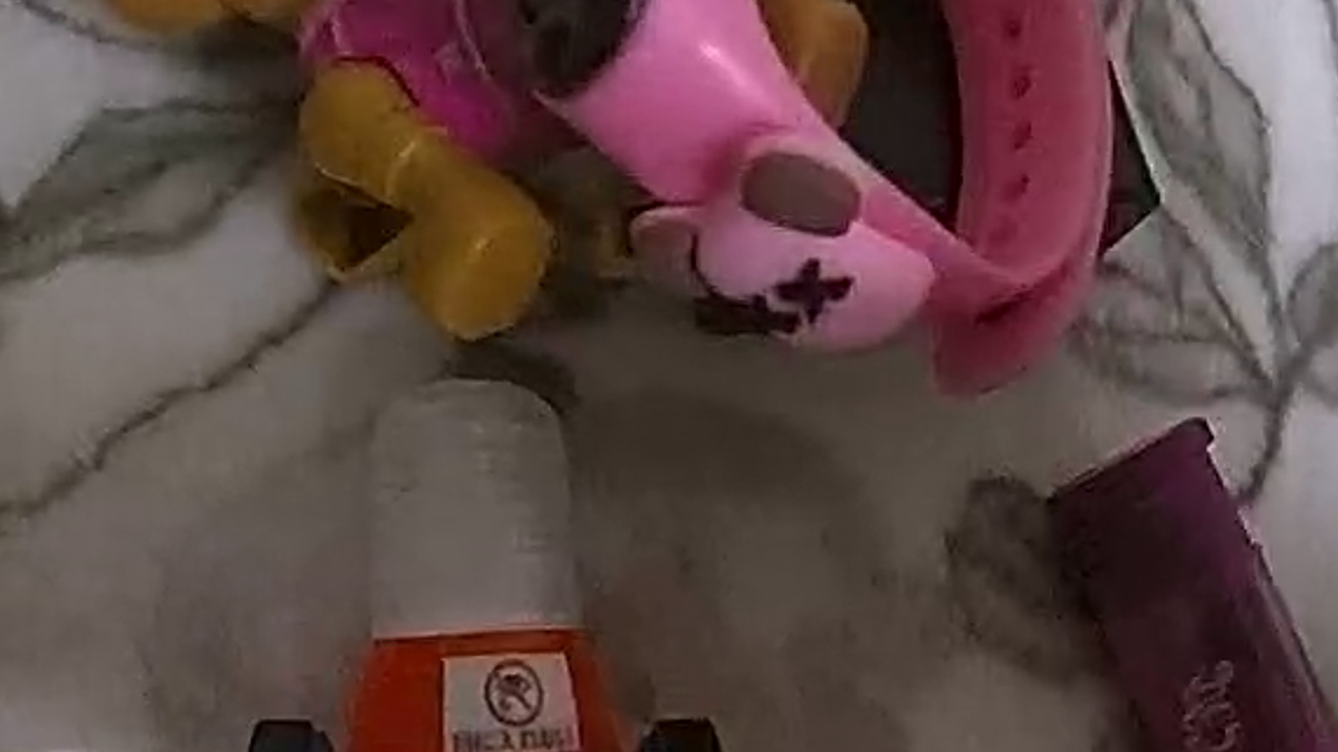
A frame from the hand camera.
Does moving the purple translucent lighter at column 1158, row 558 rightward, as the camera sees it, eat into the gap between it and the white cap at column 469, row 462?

no

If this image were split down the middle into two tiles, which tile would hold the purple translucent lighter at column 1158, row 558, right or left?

right

